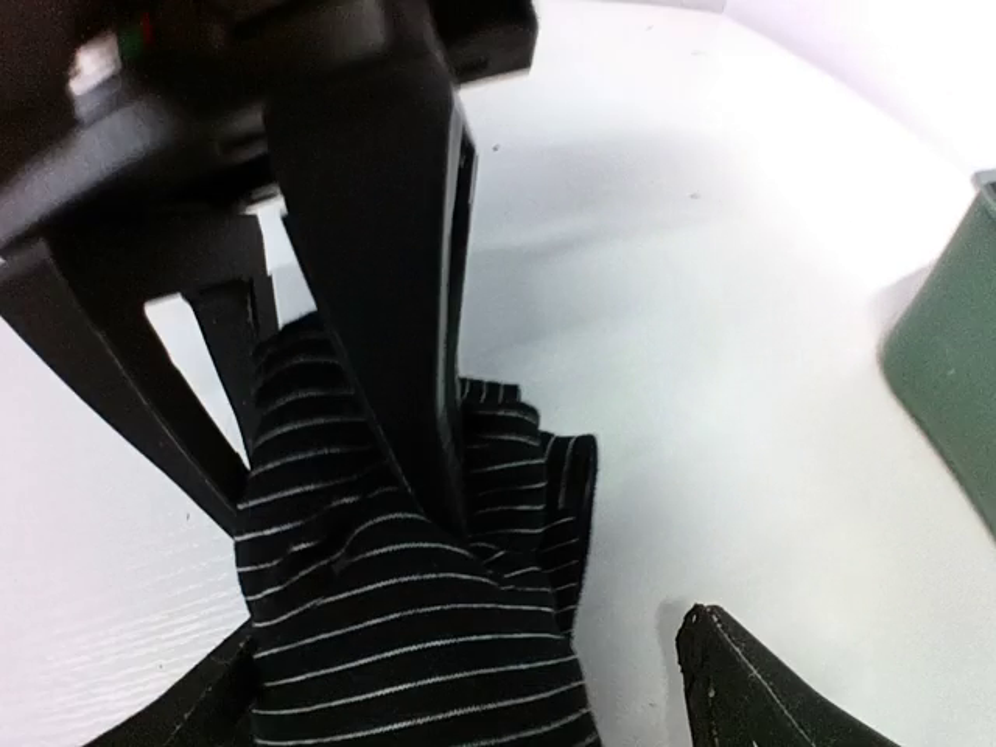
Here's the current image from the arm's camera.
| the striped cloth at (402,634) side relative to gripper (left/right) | Left |
